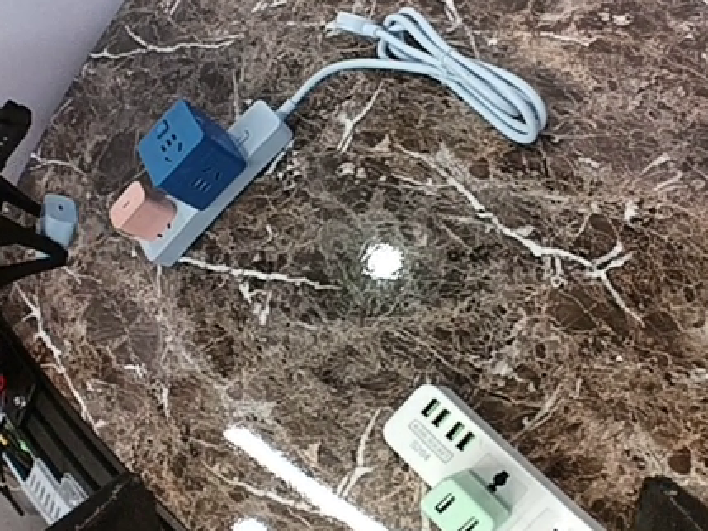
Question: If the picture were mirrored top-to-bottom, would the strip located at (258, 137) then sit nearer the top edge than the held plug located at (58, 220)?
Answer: no

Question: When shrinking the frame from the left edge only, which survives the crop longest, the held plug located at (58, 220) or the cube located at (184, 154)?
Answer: the cube

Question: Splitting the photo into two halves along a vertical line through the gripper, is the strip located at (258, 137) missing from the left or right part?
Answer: right

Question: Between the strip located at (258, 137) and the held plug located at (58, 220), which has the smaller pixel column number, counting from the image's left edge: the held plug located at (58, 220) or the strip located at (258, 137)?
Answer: the held plug

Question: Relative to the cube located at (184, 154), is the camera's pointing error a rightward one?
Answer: yes

